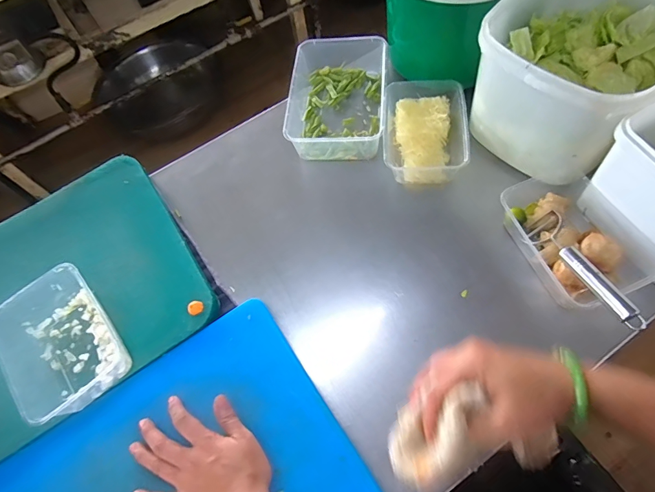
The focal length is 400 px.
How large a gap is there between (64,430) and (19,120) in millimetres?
2170

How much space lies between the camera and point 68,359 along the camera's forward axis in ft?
1.691

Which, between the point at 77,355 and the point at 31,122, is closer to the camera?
the point at 77,355

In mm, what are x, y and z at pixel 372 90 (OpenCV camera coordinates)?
(79, -266, 685)

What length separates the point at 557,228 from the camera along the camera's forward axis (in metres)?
0.492

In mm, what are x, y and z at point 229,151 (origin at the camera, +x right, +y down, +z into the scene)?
(-161, -156, 670)

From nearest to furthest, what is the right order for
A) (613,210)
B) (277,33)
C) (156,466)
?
(156,466)
(613,210)
(277,33)

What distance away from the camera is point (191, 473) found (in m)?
0.413

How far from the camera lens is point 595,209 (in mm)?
510

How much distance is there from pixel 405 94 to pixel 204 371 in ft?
1.623

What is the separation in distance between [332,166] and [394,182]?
102mm

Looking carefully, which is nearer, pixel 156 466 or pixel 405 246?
pixel 156 466

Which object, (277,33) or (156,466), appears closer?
(156,466)

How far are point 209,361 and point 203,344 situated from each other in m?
0.024

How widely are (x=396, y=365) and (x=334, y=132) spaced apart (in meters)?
0.380

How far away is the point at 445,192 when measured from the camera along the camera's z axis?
0.590 metres

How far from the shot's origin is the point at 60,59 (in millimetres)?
1420

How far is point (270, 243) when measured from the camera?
599 mm

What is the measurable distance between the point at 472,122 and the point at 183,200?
46.4 centimetres

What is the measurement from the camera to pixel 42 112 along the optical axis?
7.210 ft

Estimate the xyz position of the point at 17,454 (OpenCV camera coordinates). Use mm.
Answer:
(-359, 242, 477)

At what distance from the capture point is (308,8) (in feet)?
5.674

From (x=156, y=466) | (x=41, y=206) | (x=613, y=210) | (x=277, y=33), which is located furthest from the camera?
(x=277, y=33)
